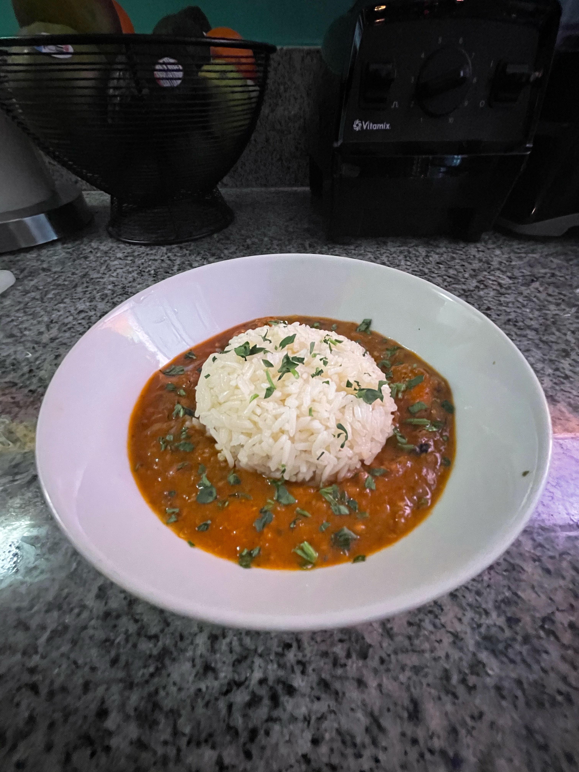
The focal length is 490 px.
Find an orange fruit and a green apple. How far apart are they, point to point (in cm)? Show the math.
Orange fruit: at (234, 54), depth ≈ 37.8 cm
Green apple: at (228, 101), depth ≈ 36.8 cm
Difference in the image plane ≈ 4.2 cm
Depth difference = 37.8 − 36.8 = 1.0 cm
Distance = √(difference in the image plane² + depth difference²) = √(4.2² + 1.0²) = 4.3 cm
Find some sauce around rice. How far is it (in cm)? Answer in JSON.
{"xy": [281, 504], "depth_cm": 23.1}
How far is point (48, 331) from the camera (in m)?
0.33
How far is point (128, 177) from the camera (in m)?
0.39
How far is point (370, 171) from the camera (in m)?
0.36
